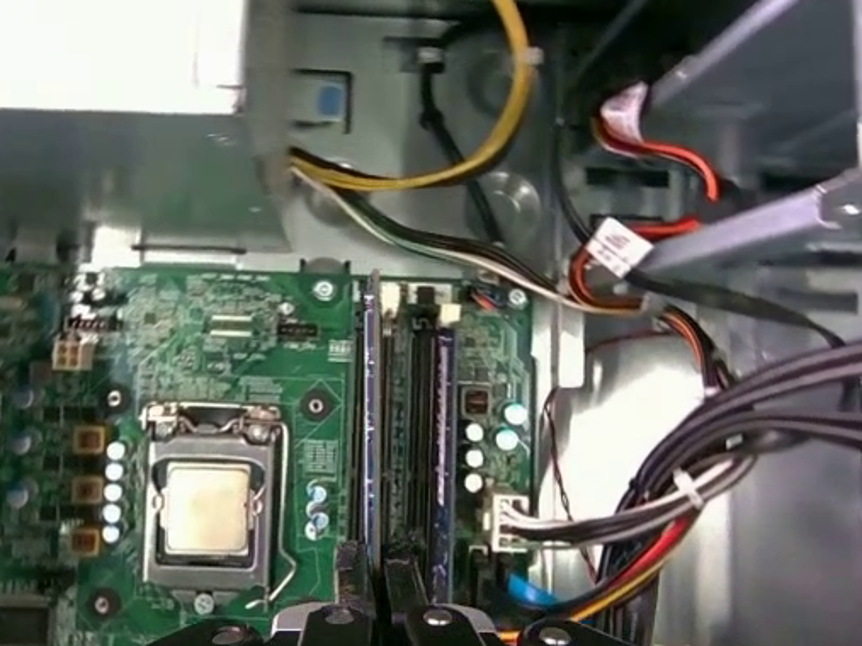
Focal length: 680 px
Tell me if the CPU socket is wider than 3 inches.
No

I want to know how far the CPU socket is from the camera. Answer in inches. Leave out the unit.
9.6

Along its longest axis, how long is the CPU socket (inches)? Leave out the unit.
2.7

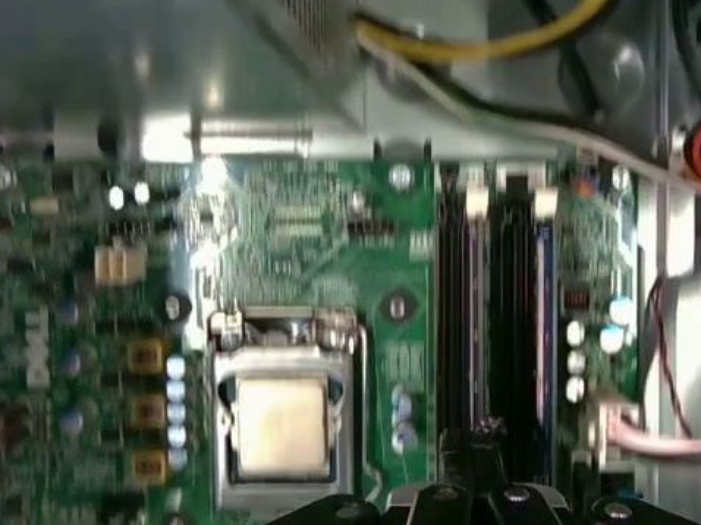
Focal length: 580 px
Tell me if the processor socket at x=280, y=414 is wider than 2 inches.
No

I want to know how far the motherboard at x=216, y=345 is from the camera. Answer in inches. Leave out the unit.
7.5

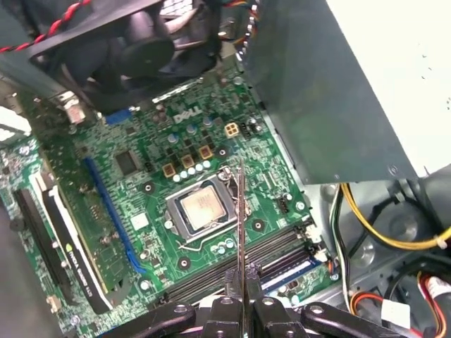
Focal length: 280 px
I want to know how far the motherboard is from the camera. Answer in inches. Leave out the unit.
9.9

